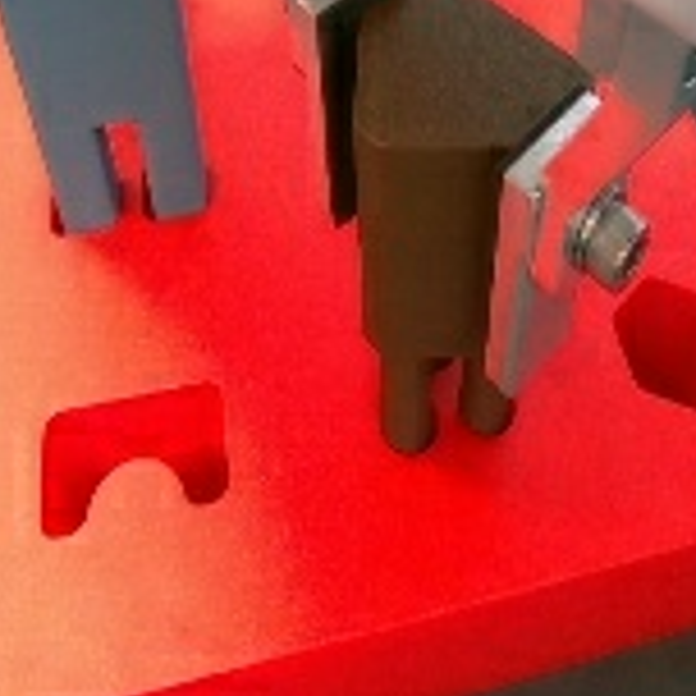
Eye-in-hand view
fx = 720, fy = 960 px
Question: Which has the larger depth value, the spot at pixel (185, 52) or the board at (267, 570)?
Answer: spot at pixel (185, 52)

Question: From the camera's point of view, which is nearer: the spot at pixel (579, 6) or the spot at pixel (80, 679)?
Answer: spot at pixel (80, 679)

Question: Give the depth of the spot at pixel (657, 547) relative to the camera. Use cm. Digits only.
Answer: 16.4

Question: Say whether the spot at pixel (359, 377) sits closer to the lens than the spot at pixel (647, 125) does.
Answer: Nope.

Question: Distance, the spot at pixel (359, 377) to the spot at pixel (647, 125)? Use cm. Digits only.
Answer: 10.0

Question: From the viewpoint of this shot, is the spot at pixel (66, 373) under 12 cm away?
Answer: Nope.

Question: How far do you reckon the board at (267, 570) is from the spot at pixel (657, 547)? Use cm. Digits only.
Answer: 9.2

